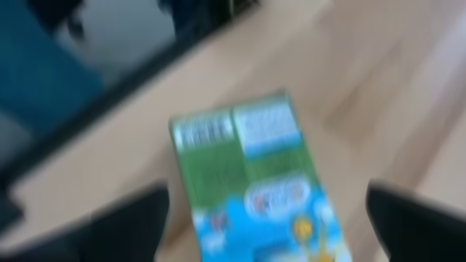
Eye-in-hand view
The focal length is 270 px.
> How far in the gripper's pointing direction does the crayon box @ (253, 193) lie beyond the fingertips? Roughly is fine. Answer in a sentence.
The fingertips would draw even with the crayon box @ (253, 193) after a forward move of 3cm.
